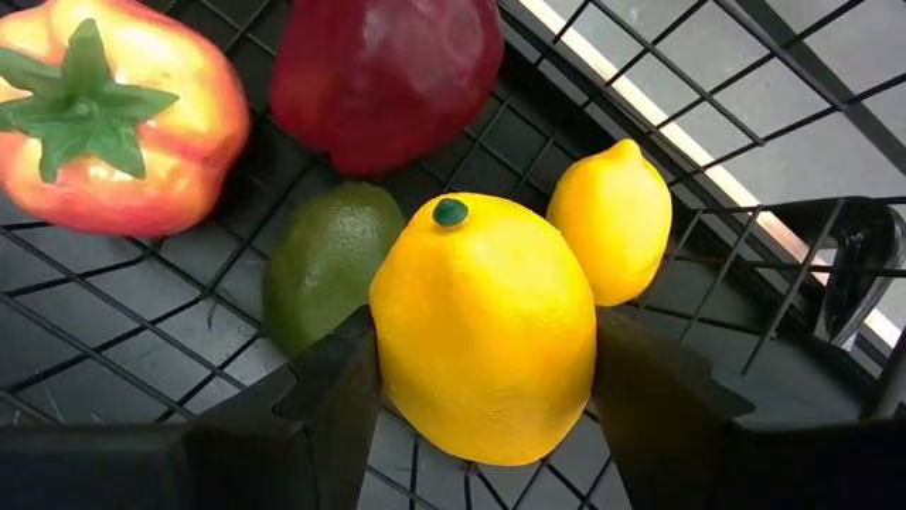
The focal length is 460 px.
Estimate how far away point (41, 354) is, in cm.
19.0
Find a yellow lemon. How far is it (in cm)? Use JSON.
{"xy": [483, 299], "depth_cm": 8.6}
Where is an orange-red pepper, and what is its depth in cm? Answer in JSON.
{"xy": [123, 108], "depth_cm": 14.4}
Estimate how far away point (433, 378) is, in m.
0.092
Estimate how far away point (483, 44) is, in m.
0.163
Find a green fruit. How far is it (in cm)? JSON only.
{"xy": [329, 255], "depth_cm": 17.0}
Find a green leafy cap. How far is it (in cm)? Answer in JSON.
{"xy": [82, 111], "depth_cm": 14.0}
